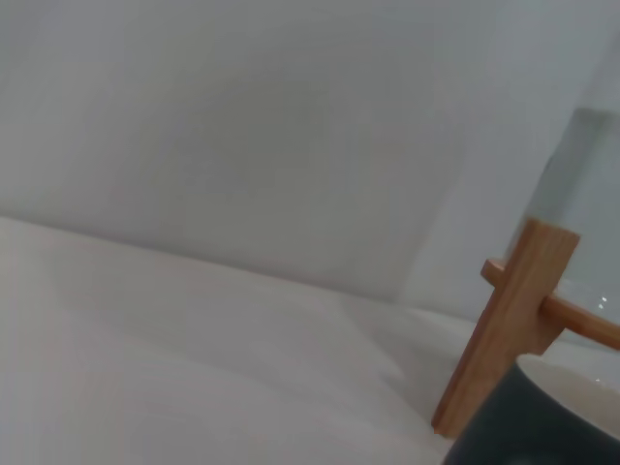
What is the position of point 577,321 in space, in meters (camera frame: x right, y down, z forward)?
(0.152, 0.048, 0.330)

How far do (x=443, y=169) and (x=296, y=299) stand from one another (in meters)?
0.21

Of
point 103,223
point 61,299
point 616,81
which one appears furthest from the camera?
point 616,81

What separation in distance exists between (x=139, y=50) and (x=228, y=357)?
0.754ft

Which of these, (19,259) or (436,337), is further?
(436,337)

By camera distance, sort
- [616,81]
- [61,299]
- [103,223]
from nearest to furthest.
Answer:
[61,299] < [103,223] < [616,81]

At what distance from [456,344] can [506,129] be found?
0.22m

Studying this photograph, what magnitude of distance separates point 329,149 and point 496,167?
19.9 centimetres

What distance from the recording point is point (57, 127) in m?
0.42

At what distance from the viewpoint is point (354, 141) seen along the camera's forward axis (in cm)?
52.7

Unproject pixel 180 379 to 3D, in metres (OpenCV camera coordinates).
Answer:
(-0.061, 0.072, 0.297)

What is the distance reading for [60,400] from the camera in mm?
242

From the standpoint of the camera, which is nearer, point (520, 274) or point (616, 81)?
point (520, 274)

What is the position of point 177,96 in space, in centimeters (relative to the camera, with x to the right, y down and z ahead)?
(-9.4, -10.4, 44.5)

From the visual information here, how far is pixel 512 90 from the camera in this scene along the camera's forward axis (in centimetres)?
58.2

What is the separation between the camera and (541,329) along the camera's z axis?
0.35 metres

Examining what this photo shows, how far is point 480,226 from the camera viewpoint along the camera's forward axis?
635 millimetres

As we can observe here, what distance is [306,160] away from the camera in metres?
0.51

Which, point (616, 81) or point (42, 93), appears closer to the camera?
point (42, 93)

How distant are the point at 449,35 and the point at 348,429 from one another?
0.37 meters

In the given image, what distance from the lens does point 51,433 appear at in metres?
0.22

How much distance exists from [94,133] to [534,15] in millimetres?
411

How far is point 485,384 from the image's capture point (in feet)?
1.14
